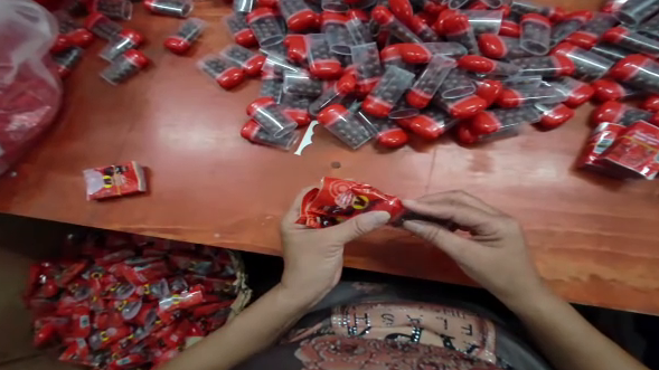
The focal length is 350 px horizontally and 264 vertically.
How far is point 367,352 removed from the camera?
0.220 meters

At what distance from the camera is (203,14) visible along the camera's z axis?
53.4cm

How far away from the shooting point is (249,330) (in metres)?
0.279

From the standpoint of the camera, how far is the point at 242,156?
1.450 feet

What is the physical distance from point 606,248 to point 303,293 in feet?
1.054

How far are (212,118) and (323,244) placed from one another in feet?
1.020

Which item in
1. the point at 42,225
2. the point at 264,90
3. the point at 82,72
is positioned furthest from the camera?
the point at 42,225

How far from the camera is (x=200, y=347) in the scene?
0.944 feet

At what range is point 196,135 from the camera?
0.466 m

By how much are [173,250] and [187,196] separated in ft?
0.798

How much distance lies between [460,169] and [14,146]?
1.829 ft

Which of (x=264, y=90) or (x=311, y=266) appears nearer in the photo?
(x=311, y=266)

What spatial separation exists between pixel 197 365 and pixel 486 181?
0.366 metres

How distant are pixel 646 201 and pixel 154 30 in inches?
27.23

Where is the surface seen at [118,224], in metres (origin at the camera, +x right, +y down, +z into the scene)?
(-0.266, 0.066, 0.446)

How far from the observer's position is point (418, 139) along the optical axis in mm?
417

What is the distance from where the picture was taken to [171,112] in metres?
0.490

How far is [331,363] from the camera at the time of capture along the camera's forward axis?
20.4 cm

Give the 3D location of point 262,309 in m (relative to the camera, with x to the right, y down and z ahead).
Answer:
(-0.054, 0.134, 0.283)

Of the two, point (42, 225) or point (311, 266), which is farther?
point (42, 225)

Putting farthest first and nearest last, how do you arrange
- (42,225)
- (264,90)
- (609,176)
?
(42,225), (264,90), (609,176)

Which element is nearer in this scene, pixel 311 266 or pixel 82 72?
pixel 311 266

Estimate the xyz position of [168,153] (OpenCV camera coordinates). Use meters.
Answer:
(-0.210, -0.055, 0.465)
